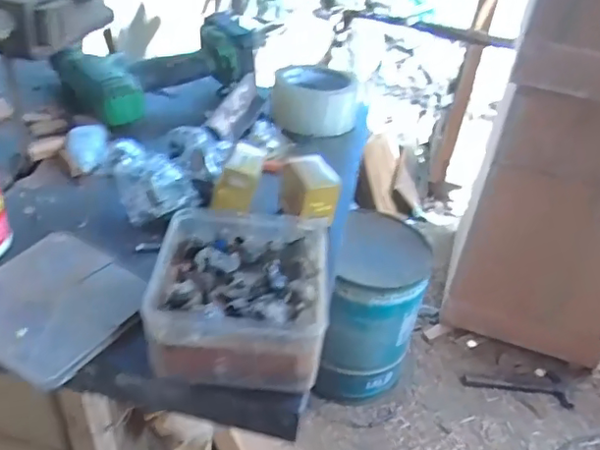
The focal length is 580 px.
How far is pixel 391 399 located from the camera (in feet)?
4.66

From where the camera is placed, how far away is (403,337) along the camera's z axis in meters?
1.34

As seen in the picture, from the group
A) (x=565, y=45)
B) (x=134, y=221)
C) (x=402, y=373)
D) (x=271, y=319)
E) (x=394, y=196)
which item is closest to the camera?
(x=271, y=319)

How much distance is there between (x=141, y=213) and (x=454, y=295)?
56.06 inches

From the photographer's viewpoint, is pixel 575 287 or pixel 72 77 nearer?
pixel 72 77

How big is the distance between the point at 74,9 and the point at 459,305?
59.87 inches

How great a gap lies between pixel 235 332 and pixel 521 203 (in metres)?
1.41

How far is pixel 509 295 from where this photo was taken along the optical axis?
1689 millimetres

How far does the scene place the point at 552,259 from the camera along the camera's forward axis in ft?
5.28

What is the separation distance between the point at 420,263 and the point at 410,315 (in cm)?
12.3

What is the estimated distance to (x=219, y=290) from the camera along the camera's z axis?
0.37 meters

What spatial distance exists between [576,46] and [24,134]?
111.9 centimetres

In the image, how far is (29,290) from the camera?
387 millimetres

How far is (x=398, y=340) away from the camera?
133.5 centimetres

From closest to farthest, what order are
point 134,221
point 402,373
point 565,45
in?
point 134,221
point 565,45
point 402,373

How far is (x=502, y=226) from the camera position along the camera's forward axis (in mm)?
1630

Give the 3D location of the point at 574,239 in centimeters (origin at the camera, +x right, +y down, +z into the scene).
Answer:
(74.0, 3.8, 155.8)

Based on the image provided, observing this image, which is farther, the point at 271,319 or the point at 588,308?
the point at 588,308

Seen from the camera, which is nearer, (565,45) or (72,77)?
(72,77)

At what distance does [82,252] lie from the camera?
431 mm

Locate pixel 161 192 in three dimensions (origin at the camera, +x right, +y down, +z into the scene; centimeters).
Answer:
(-11.7, -2.8, 48.4)

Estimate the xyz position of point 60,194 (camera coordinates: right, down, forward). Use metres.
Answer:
(-0.215, -0.028, 0.516)

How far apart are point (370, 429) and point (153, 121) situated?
98.5cm
